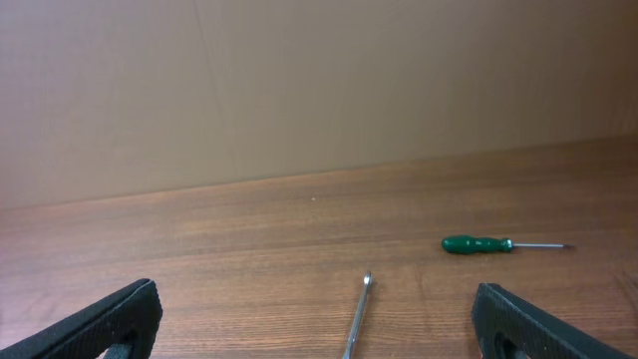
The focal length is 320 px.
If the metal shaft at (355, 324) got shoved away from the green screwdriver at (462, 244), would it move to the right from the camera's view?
no
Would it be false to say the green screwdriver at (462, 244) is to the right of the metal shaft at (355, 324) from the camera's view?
no
